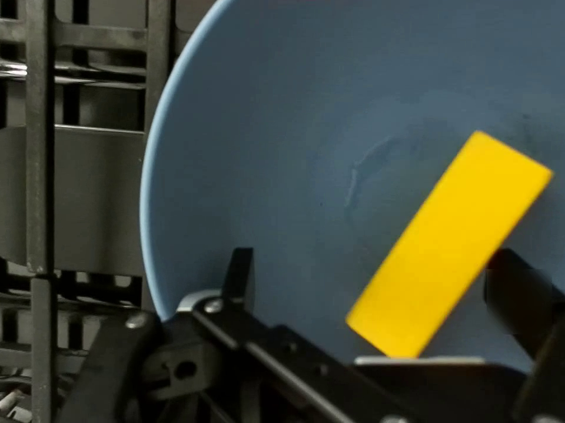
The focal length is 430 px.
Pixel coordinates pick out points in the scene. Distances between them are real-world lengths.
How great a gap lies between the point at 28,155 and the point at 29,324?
11.8 cm

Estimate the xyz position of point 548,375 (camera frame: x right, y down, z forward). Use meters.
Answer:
(0.050, 0.031, 0.080)

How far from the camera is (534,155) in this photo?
0.179m

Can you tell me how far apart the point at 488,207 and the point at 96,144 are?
18.7cm

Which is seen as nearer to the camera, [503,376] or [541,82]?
[503,376]

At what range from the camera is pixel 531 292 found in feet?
0.422

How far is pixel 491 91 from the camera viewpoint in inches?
6.84

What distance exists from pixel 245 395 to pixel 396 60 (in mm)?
132

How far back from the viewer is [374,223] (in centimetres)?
19.2

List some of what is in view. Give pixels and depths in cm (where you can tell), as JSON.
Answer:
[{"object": "yellow block", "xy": [449, 244], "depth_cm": 15.7}, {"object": "blue bowl", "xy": [275, 153]}]

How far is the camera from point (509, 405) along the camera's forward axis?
82 mm

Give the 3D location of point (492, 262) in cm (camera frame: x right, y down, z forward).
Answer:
(7.5, 1.8, 15.3)

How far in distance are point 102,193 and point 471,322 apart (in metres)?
0.189

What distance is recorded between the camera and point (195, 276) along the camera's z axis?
0.503 ft

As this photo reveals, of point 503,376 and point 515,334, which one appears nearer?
point 503,376

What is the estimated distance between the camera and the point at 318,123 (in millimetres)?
175

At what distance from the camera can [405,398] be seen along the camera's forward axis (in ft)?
0.279
